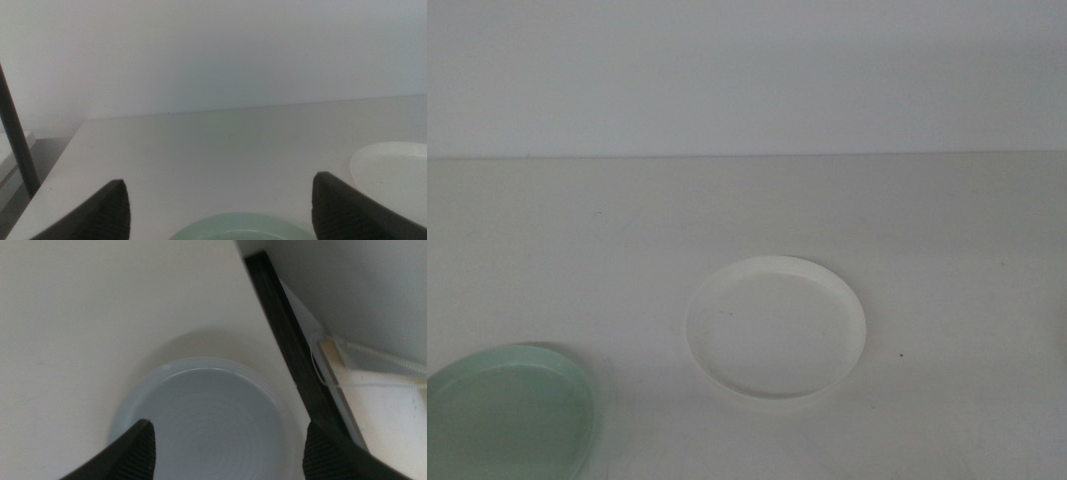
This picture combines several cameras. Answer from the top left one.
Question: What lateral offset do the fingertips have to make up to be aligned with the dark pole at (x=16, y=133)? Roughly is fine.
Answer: 25 cm left

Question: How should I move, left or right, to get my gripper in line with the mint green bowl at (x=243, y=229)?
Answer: Right

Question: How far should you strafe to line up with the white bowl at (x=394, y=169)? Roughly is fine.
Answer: 26 cm right

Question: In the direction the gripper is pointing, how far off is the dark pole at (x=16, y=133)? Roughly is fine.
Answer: 25 cm

